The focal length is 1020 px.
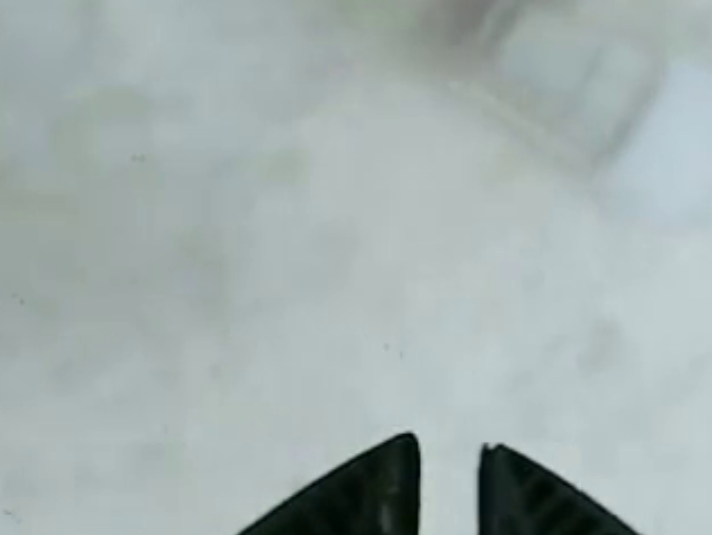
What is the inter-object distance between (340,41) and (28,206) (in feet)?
0.201

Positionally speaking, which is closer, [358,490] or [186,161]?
[358,490]

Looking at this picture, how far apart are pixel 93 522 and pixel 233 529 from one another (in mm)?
28

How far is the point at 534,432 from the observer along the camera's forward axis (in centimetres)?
19.1

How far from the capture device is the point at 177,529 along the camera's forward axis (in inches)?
8.18

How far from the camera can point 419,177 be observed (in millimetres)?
174

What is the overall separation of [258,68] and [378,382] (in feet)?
0.196

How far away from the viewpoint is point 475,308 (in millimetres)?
182

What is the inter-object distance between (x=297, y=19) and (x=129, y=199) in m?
0.043

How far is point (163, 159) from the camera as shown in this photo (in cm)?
17.8

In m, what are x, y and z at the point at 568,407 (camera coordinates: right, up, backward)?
(0.040, -0.026, -0.188)

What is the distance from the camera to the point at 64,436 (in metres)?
0.202

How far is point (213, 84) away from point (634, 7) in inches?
2.67

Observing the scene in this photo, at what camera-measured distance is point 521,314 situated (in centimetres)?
18.2

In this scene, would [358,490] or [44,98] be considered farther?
[44,98]

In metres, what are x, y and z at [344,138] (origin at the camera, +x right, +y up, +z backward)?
(-0.002, 0.021, -0.173)

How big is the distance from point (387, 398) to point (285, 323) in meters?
0.024

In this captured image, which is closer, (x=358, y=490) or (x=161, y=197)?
(x=358, y=490)

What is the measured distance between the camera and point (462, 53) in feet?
0.544

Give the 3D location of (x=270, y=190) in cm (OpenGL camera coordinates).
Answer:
(-1.4, 1.3, -17.8)

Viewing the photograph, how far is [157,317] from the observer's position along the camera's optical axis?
7.47 inches
